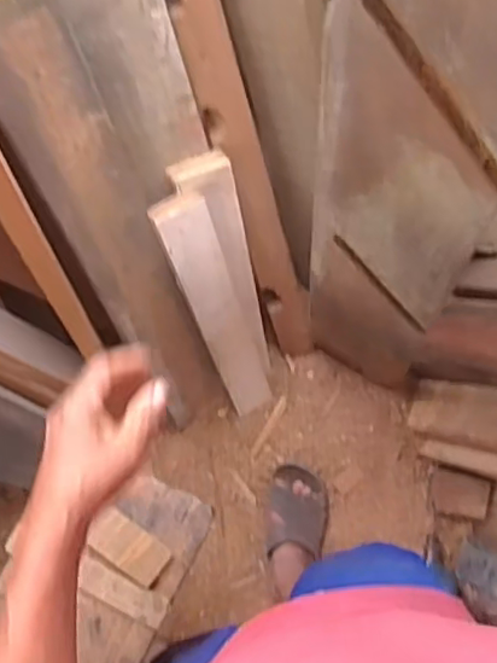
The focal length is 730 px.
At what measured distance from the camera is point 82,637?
81.4 cm

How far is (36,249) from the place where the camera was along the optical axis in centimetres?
92.3

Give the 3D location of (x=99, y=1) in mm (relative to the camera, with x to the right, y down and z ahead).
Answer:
(-154, -348, 842)

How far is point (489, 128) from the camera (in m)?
0.606

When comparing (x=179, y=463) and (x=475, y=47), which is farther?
(x=179, y=463)

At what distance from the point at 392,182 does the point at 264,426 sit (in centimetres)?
69.7

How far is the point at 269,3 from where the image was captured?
3.028 ft

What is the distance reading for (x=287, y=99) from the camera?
41.39 inches

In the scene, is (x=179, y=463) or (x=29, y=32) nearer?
(x=29, y=32)

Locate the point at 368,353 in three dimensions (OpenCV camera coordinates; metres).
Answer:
(0.212, 0.040, 1.253)

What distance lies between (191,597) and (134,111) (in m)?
0.876

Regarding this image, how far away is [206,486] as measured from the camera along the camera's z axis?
1.367 metres

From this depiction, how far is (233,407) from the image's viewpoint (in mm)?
1352

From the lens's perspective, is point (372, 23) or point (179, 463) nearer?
point (372, 23)

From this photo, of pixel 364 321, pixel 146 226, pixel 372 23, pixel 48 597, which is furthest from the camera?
pixel 364 321

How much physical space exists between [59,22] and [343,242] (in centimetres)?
39.0

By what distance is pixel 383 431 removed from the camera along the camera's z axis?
53.44 inches

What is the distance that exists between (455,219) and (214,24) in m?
0.385

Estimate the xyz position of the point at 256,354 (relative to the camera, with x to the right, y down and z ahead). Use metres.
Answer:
(0.017, 0.043, 1.251)

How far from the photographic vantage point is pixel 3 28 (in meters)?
0.766

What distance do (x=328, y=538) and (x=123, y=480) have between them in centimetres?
89.1

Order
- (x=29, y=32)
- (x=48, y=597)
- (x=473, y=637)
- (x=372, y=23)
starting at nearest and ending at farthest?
(x=473, y=637) < (x=48, y=597) < (x=372, y=23) < (x=29, y=32)

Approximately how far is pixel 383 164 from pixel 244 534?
2.780 feet
